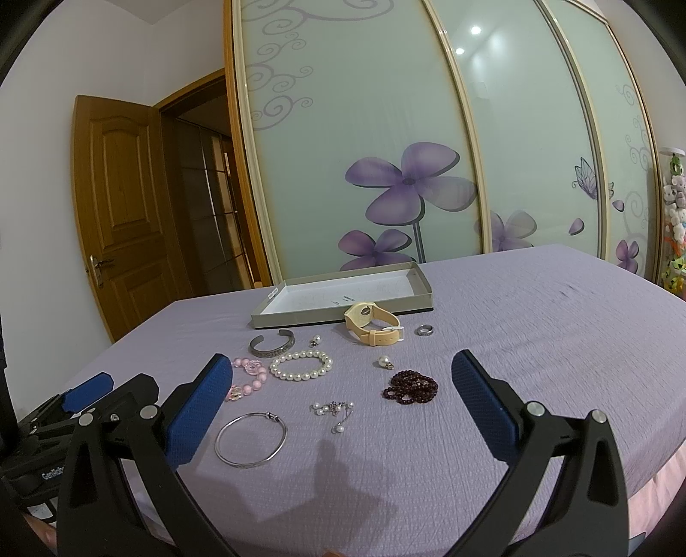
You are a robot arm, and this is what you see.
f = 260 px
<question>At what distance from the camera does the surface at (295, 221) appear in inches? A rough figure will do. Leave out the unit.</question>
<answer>37</answer>
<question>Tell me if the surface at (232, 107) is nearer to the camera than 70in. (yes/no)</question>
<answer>yes</answer>
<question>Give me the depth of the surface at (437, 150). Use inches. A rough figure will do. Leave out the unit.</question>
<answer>33</answer>
